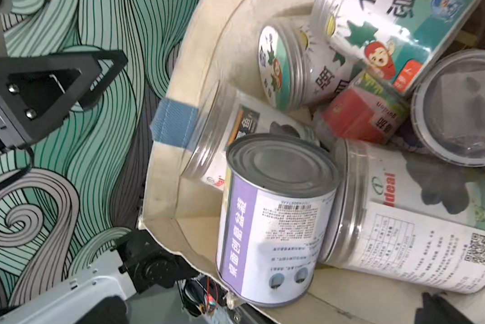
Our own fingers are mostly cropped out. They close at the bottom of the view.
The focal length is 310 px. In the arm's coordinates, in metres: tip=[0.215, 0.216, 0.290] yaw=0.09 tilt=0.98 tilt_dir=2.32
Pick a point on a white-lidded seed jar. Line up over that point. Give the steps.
White-lidded seed jar: pixel (417, 225)
Going straight down, the gripper lands at: (411, 271)
Gap right in the picture: about 0.009 m
Gap up in the picture: about 0.026 m
Picture right, in the arm's axes = (cos(yaw), sin(yaw)) = (cos(0.09), sin(0.09)) = (0.996, 0.090)
Picture up, in the arm's axes = (-sin(yaw), cos(yaw)) = (-0.090, 0.996)
Move = gap right * picture right + gap up * picture up = 0.009 * (0.996, 0.090) + 0.026 * (-0.090, 0.996) = (0.007, 0.027) m
Target = tip + move = (0.215, 0.216) + (0.007, 0.027) = (0.222, 0.243) m
Length of the move = sqrt(0.007^2 + 0.027^2) = 0.028 m
Lined up already (within 0.02 m)? 0.028 >= 0.02, so no
